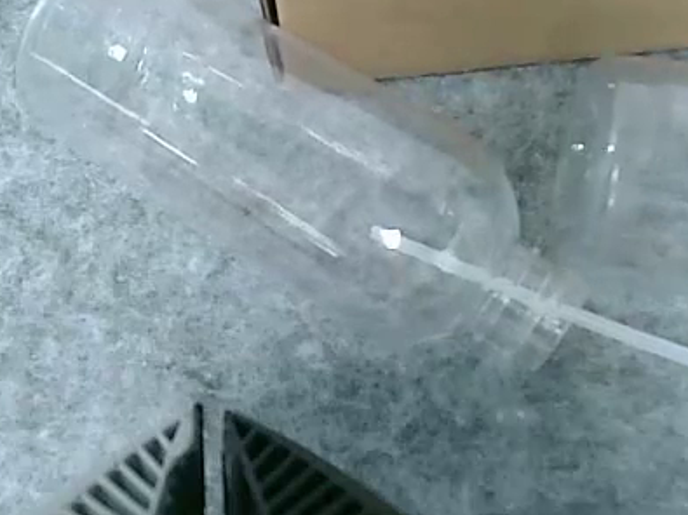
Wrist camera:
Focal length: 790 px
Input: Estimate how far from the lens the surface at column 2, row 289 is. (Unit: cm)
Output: It's 16.1 cm away.
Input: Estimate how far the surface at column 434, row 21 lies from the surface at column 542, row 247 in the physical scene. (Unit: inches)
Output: That's roughly 2.0 in.
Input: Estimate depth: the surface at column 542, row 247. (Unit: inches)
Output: Close to 6.5 in.
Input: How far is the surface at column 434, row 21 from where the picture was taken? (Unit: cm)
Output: Looks like 16.2 cm.
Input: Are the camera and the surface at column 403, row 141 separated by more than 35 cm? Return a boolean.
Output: False
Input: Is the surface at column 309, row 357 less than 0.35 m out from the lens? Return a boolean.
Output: True
